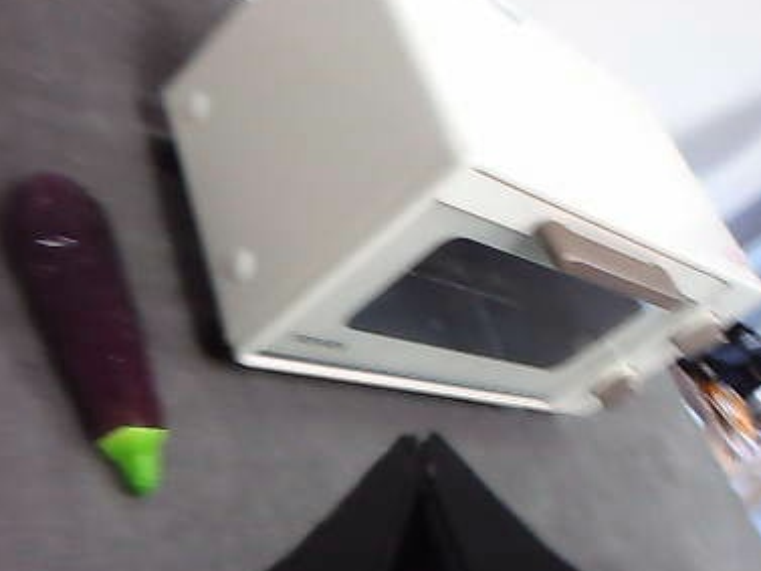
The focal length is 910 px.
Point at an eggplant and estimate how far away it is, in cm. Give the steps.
Pixel: (83, 309)
Edges: (32, 177), (156, 488)
Apparent size = √((156 - 32)² + (488 - 177)²) = 335 px
Physical size ≈ 16.3 cm
Distance = focal length · physical size / apparent size = 910 · 16.3 / 335 = 44.3 cm
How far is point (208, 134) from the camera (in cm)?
53.1
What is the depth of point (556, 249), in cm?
45.7
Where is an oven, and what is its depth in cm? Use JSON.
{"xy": [364, 136], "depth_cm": 44.5}
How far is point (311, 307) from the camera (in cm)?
45.8
